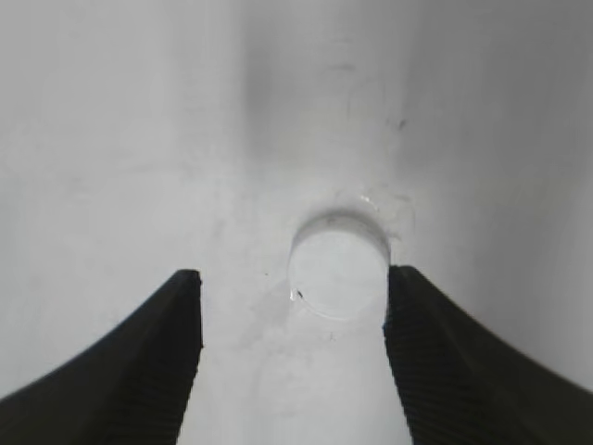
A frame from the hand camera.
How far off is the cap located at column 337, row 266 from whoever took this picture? 165 mm
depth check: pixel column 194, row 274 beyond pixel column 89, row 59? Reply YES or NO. NO
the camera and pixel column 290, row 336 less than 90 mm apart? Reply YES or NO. NO
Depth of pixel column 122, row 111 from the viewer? 165 mm
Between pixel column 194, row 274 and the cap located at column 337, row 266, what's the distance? 66 mm
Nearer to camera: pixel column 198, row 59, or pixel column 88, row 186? Pixel column 198, row 59
